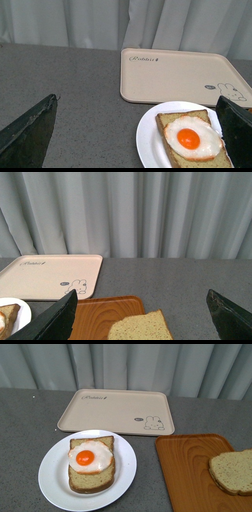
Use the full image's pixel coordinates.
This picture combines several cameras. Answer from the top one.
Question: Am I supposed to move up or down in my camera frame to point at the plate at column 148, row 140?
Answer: down

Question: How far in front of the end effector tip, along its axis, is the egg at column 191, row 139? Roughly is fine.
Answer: 16 centimeters

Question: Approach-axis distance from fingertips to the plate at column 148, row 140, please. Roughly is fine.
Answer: 17 centimeters

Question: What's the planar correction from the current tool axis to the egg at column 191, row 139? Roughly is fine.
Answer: right by 13 centimeters, down by 23 centimeters

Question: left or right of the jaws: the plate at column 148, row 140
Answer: right

